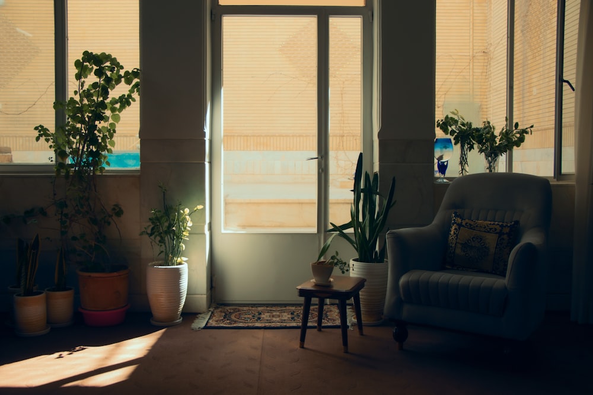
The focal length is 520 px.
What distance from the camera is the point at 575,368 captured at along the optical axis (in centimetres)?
269

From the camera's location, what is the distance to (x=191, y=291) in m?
3.69

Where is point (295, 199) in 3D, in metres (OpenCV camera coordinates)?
(-0.01, 0.02, 3.94)

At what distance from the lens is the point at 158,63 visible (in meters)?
3.62

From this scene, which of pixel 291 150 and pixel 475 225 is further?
pixel 291 150

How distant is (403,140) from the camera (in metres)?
3.70

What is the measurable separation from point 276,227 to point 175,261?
85 centimetres

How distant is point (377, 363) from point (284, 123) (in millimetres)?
1942

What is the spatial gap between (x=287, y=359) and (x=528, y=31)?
306cm

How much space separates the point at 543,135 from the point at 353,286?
6.93ft

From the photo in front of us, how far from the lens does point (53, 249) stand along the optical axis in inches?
147

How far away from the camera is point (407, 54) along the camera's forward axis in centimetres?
368

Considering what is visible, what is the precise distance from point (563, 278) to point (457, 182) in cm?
121

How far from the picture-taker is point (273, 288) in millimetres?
3926

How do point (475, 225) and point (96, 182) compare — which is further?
point (96, 182)

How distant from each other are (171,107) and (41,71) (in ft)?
3.44

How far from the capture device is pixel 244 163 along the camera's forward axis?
154 inches

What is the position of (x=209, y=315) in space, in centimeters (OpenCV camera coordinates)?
(-61, 83, 362)

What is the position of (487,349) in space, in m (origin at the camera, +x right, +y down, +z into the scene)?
(1.10, 0.87, 2.96)

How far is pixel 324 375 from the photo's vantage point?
101 inches
